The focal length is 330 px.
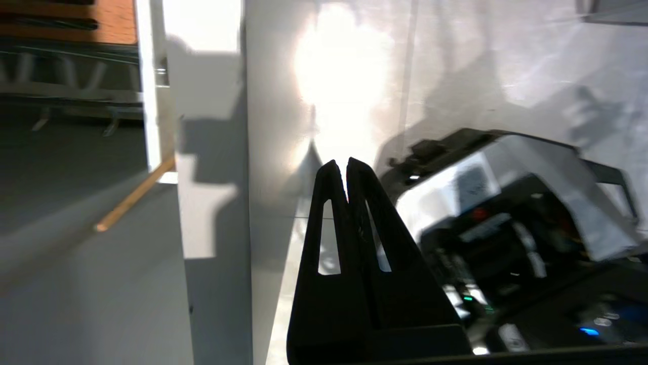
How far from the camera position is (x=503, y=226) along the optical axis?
653 mm

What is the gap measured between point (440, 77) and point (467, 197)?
0.358 meters

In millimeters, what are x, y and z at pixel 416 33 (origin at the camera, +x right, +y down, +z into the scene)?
(236, -393, 823)

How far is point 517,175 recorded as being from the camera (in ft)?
2.090

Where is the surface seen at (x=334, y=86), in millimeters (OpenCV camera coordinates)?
(28, -271, 868)

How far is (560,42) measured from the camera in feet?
2.624

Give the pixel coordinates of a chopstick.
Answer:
[134, 195]

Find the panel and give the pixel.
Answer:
(212,303)

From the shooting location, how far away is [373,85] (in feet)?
2.828

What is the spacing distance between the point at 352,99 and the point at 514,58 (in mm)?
422

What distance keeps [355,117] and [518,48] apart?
44.2 centimetres

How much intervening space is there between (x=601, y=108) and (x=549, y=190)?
1.318ft

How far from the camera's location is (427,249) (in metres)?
0.693

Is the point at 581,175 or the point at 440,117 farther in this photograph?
the point at 440,117

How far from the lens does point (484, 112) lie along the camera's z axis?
865 mm

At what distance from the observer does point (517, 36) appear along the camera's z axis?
0.807m

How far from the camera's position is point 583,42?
79.4 centimetres

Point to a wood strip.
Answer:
[111,21]
